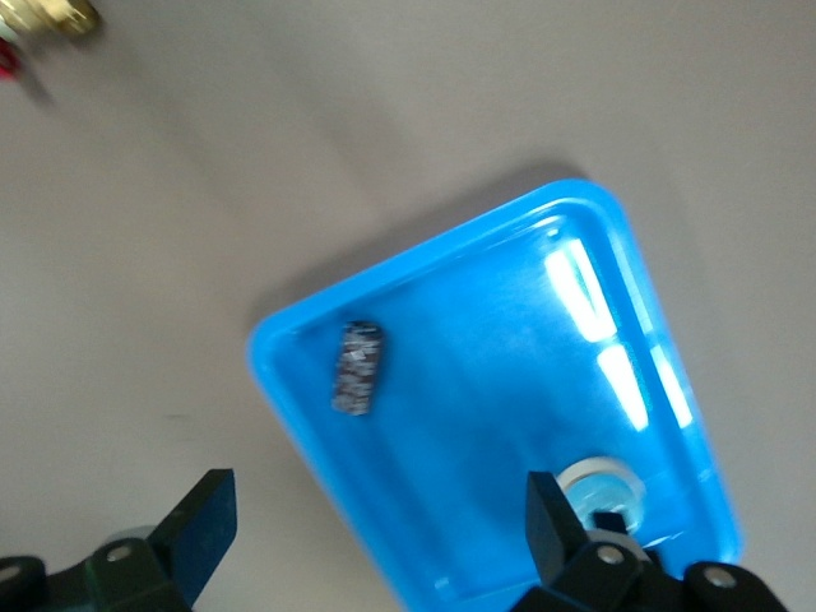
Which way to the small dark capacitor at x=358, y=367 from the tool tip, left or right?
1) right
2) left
2
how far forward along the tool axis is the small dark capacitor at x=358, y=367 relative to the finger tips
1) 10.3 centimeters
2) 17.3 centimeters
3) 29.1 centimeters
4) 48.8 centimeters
2
